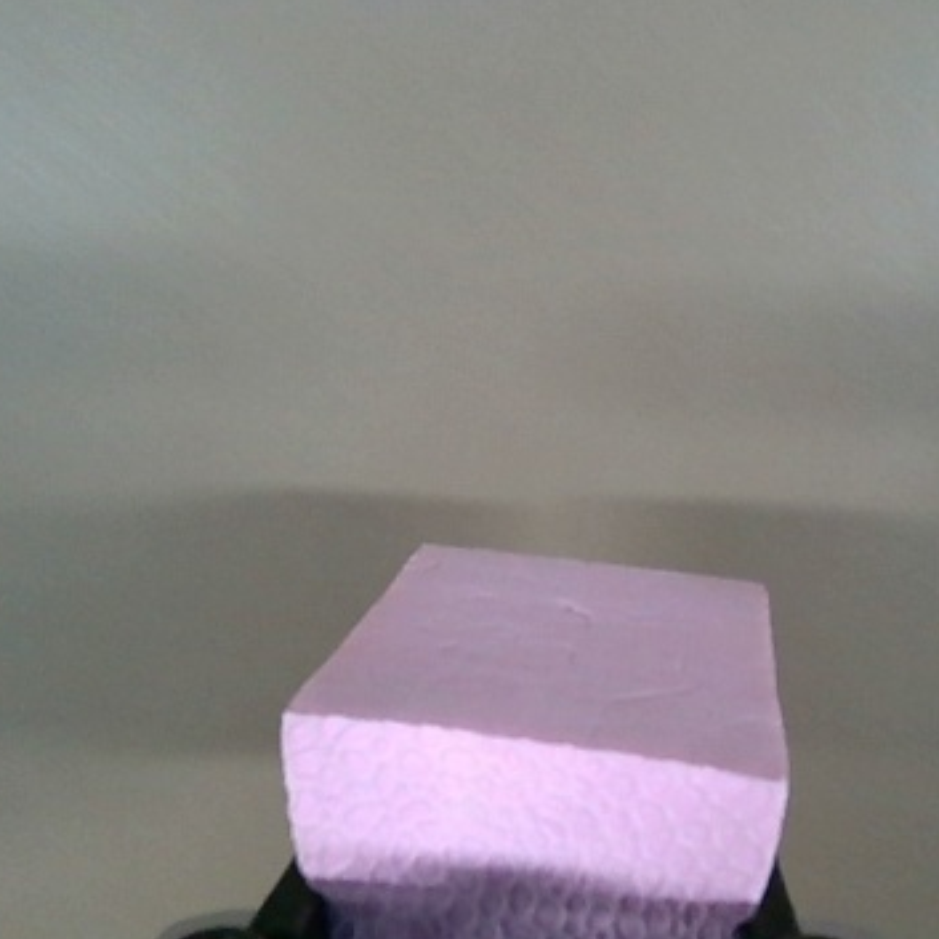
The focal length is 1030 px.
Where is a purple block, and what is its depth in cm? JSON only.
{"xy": [536, 754], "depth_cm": 12.0}
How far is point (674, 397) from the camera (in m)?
0.257
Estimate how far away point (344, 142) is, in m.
0.236
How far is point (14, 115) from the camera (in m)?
0.229
